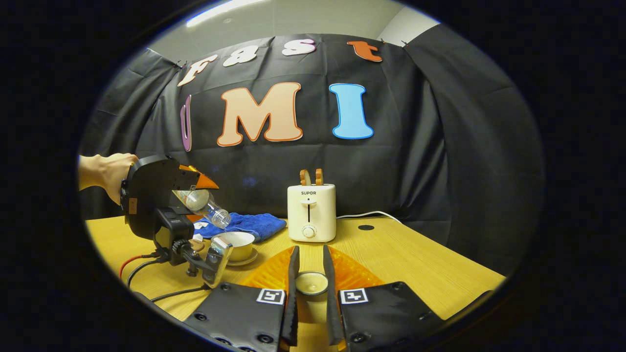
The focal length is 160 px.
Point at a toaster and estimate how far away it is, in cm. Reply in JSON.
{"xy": [311, 213], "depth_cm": 37.7}
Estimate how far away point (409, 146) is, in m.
0.557
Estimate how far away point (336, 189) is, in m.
0.607
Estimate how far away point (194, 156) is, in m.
0.600
